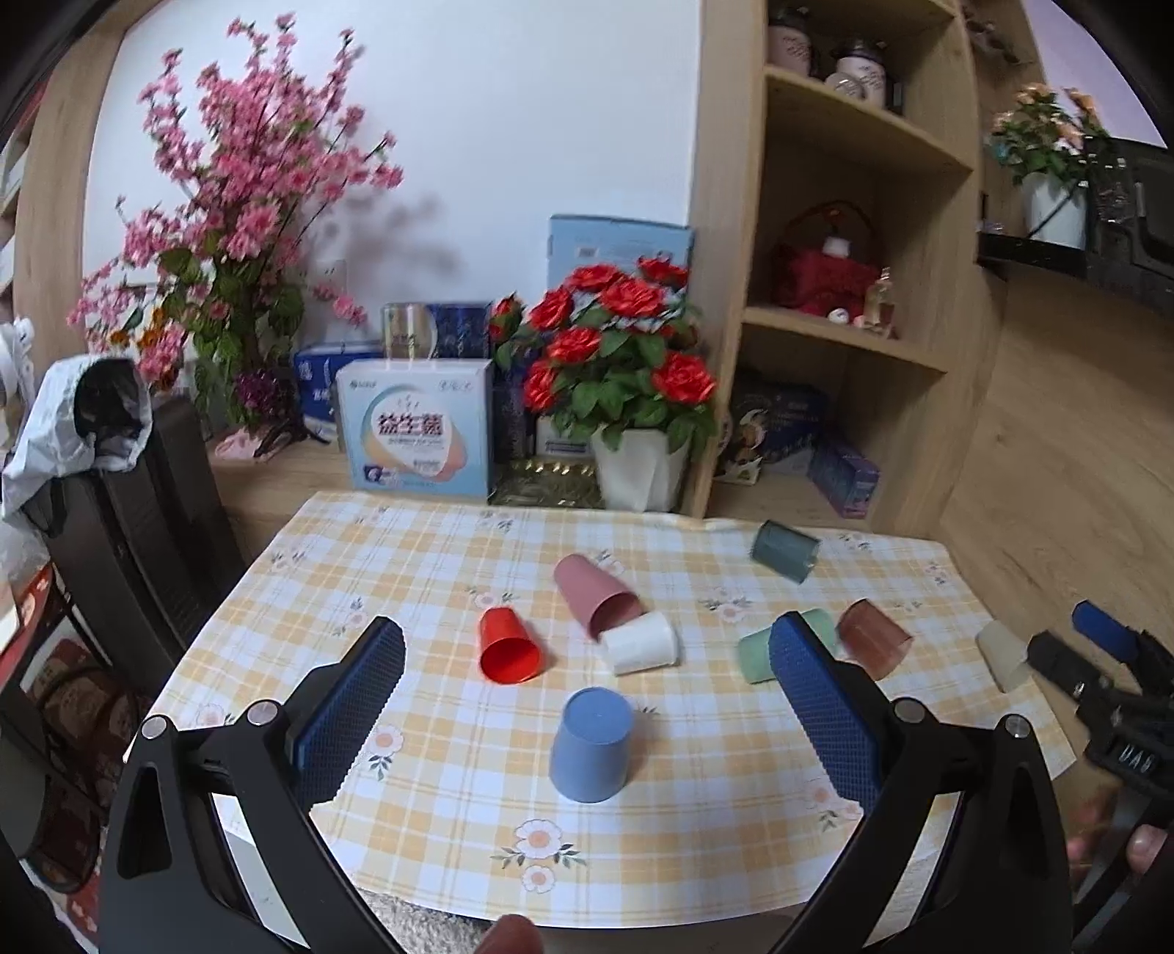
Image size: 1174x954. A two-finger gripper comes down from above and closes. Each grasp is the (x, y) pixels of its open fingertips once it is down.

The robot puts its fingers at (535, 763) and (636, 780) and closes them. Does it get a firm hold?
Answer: No

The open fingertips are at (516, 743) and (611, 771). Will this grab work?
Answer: No

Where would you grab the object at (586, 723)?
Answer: [[545, 731], [641, 749]]

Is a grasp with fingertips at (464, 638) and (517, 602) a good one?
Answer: No

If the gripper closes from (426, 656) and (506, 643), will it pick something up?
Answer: No

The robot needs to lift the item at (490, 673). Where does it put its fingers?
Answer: [[470, 663], [529, 624]]

